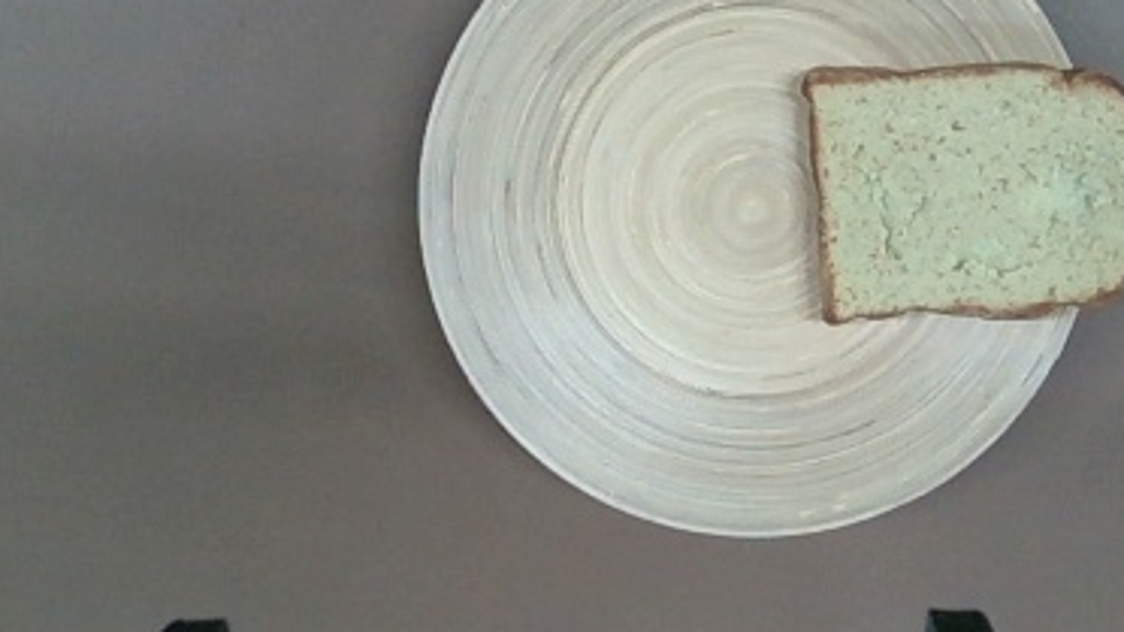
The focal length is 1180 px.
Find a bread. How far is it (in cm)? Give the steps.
Location: (983, 188)
Opposite edges: (975, 64), (984, 315)
Apparent size = √((984 − 975)² + (315 − 64)²) = 251 px
Real size ≈ 10.9 cm
Depth = focal length × real size / apparent size = 1180 × 10.9 / 251 = 51.2 cm
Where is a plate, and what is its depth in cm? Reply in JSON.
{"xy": [620, 204], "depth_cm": 54.7}
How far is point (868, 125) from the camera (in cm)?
51.4
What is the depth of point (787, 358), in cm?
55.6
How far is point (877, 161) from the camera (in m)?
0.515
